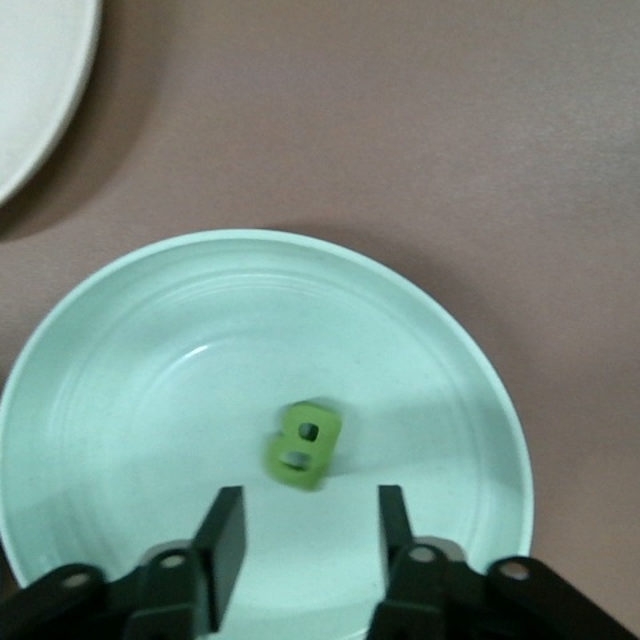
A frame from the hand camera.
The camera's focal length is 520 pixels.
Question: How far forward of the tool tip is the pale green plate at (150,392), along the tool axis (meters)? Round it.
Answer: 0.05

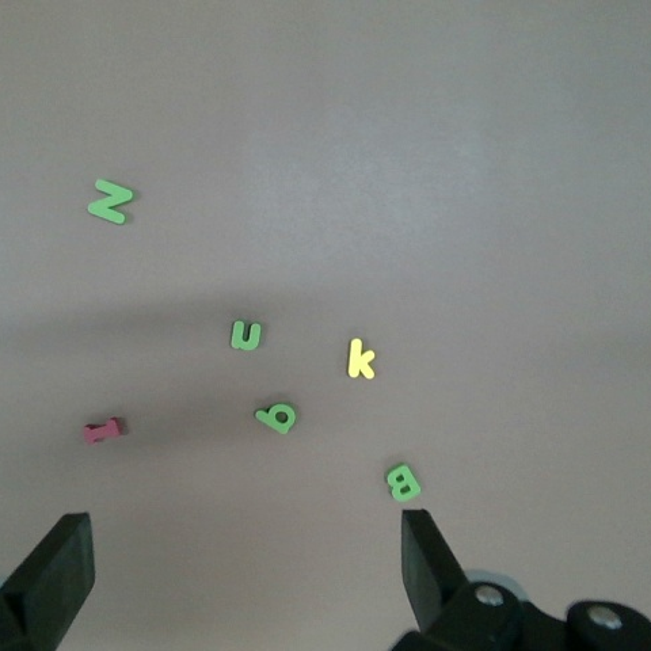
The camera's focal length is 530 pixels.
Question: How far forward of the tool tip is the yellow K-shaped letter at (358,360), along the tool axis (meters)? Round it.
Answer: 0.29

